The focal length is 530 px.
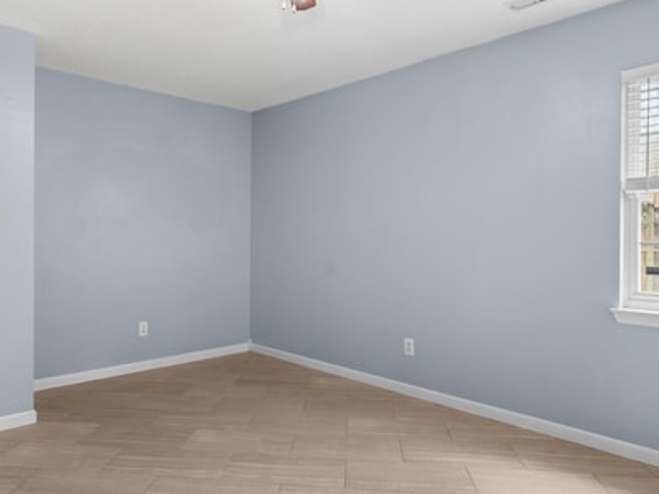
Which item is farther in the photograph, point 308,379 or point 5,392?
point 308,379

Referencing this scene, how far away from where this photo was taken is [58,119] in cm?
427

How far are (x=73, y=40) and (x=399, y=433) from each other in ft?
11.2

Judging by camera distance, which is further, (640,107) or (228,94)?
(228,94)

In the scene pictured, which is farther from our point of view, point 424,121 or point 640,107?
point 424,121

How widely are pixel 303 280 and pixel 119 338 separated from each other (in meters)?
1.77

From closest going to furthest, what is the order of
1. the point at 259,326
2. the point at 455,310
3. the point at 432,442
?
the point at 432,442 < the point at 455,310 < the point at 259,326

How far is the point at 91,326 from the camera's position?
14.8 feet

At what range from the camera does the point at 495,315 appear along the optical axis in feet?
12.2

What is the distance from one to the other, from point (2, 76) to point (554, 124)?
11.5 feet

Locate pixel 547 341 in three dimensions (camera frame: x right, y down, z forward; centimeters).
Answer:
(137, 60, 344)

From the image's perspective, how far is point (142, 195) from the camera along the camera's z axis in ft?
15.9

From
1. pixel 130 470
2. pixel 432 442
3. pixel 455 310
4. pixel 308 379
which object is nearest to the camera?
pixel 130 470

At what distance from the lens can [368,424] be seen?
3570mm

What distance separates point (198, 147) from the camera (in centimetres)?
522

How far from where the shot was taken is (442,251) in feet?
13.2

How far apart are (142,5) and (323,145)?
2207 mm

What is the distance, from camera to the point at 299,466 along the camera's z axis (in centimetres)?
287

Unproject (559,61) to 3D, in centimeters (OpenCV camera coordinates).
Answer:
(141, -115, 337)

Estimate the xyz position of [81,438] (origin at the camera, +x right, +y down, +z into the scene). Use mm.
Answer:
(-1528, 1178, 3183)

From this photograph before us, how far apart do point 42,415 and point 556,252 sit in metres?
3.58

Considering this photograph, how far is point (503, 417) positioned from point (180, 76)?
363 centimetres

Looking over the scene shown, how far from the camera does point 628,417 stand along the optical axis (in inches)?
122
